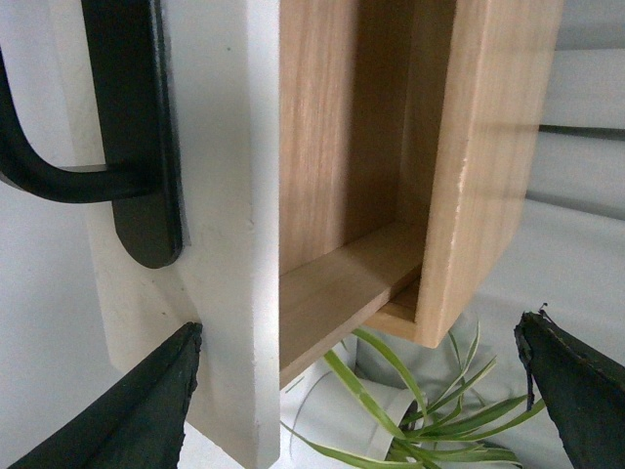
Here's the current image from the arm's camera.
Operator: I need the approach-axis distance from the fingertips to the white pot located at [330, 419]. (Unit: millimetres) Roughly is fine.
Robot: Around 227 mm
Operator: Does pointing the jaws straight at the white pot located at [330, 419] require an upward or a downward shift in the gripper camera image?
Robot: Down
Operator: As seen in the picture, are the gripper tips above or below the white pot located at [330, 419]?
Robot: Above
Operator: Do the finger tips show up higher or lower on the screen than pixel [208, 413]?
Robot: Higher
